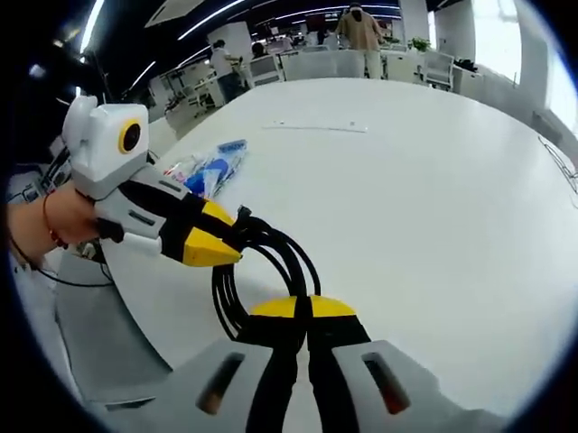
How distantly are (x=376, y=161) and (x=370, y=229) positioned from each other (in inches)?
5.92

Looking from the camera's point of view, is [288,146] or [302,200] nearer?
[302,200]

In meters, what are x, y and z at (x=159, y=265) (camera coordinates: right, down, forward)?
(-0.259, 0.102, 0.274)

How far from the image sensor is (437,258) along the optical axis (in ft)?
0.63

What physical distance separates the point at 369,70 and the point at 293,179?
8.773 feet

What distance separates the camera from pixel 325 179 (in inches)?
12.62

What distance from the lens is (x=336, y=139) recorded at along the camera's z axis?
0.40 metres

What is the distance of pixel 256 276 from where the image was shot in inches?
9.17

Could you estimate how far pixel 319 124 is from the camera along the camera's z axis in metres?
0.46

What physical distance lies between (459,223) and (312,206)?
0.23 m

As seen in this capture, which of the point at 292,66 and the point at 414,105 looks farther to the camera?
the point at 292,66

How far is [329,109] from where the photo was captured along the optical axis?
51.8 cm

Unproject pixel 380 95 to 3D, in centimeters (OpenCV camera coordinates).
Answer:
(29.9, -42.3, 55.8)

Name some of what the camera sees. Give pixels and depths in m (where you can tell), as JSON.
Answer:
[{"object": "black cable", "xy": [262, 262]}, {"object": "white table", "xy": [433, 180], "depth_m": 0.270}, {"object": "blue packet", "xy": [215, 168]}]

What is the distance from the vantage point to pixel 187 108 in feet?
12.74

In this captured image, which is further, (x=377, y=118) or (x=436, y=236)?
(x=377, y=118)

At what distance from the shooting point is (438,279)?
17.5 cm

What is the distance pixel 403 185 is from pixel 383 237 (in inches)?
4.29
